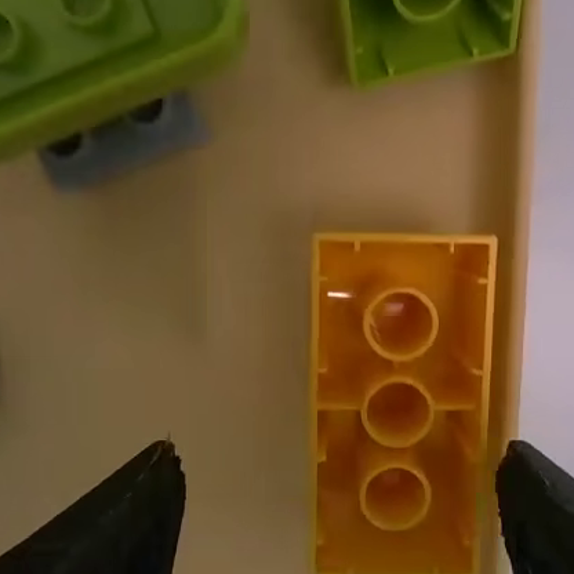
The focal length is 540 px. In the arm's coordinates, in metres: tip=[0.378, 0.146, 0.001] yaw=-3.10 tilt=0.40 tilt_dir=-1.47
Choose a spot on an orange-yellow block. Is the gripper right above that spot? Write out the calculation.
Orange-yellow block: pixel (398, 403)
Where the gripper would land: (336, 461)
Error right in the picture ~ 0.011 m
Error up in the picture ~ 0.011 m
Picture right, in the arm's axes = (cos(yaw), sin(yaw)) = (cos(-3.10), sin(-3.10)) = (-0.999, -0.042)
Picture up, in the arm's axes = (-sin(yaw), cos(yaw)) = (0.042, -0.999)
Move = error right * picture right + error up * picture up = 0.011 * (-0.999, -0.042) + 0.011 * (0.042, -0.999) = (-0.011, -0.011) m
Goal = tip + move = (0.378, 0.146) + (-0.011, -0.011) = (0.367, 0.135) m
Length of the move = sqrt((-0.011)**2 + (-0.011)**2) = 0.016 m
Lined up (within 0.02 m)? 0.016 < 0.02, so yes
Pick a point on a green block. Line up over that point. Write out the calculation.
Green block: pixel (435, 11)
Where the gripper would land: (336, 461)
Error right in the picture ~ 0.018 m
Error up in the picture ~ 0.080 m
Picture right, in the arm's axes = (cos(yaw), sin(yaw)) = (cos(-3.10), sin(-3.10)) = (-0.999, -0.042)
Picture up, in the arm's axes = (-sin(yaw), cos(yaw)) = (0.042, -0.999)
Move = error right * picture right + error up * picture up = 0.018 * (-0.999, -0.042) + 0.080 * (0.042, -0.999) = (-0.015, -0.081) m
Goal = tip + move = (0.378, 0.146) + (-0.015, -0.081) = (0.363, 0.065) m
Length of the move = sqrt((-0.015)**2 + (-0.081)**2) = 0.082 m
Lined up to begin with (within 0.02 m)? 0.082 >= 0.02, so no
